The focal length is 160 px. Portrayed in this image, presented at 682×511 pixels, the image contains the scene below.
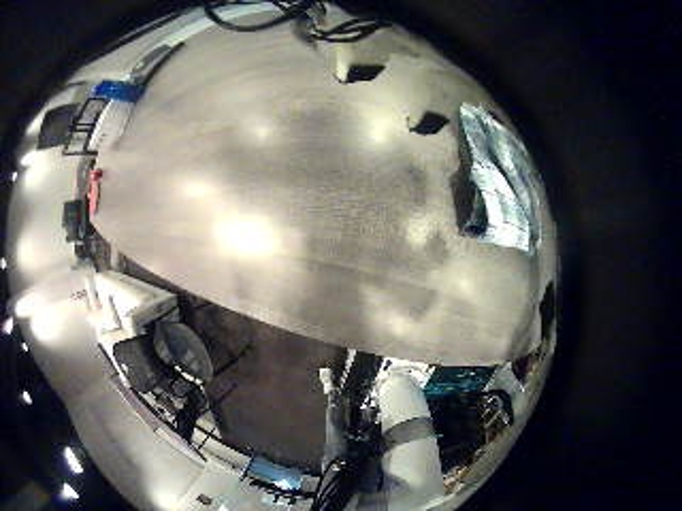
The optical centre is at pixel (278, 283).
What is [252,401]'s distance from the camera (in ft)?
5.06

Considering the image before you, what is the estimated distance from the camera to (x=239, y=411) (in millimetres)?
1739

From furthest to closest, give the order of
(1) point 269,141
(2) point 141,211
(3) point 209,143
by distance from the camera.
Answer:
(2) point 141,211, (3) point 209,143, (1) point 269,141

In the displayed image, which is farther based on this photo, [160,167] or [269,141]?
[160,167]

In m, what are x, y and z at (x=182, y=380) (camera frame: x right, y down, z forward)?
(-0.804, 0.819, 1.089)

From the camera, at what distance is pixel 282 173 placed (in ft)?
0.53

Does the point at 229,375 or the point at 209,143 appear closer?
the point at 209,143

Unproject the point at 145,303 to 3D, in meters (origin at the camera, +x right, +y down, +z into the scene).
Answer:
(-1.065, 0.163, 1.057)

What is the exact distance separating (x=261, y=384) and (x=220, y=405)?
1130mm

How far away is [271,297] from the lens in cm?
21.0

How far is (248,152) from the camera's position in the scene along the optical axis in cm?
16.5

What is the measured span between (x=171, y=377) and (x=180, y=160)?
1.45m

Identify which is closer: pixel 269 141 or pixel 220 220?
pixel 269 141

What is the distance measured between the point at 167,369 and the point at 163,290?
73.2 cm

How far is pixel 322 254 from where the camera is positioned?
17.4cm

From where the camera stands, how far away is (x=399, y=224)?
0.14 meters

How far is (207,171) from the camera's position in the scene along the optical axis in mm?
190

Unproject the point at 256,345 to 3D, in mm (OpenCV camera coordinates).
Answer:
(-170, 514, 1247)

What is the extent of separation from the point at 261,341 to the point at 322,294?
1.14m

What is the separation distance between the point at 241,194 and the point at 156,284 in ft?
6.11

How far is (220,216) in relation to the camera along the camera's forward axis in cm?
20.3

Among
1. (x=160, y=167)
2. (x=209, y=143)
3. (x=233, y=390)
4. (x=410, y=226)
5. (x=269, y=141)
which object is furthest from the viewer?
(x=233, y=390)

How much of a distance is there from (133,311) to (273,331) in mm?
1067
